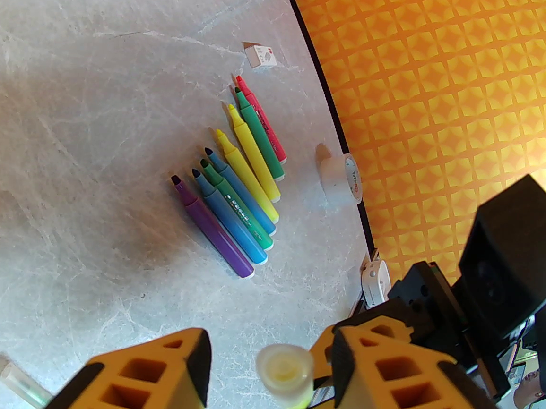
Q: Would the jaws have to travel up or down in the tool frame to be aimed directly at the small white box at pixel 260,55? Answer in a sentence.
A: Move up.
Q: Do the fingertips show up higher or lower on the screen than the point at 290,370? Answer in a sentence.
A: In the image, the fingertips appear higher than the point at 290,370.
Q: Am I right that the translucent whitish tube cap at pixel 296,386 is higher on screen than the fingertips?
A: Nope.
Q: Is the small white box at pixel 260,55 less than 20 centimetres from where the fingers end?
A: Nope
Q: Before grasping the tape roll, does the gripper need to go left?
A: Nope
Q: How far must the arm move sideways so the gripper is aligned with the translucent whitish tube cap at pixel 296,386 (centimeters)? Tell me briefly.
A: About 1.9 centimetres to the right.
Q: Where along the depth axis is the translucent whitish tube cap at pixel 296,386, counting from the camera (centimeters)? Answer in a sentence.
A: That's 11.2 centimetres.
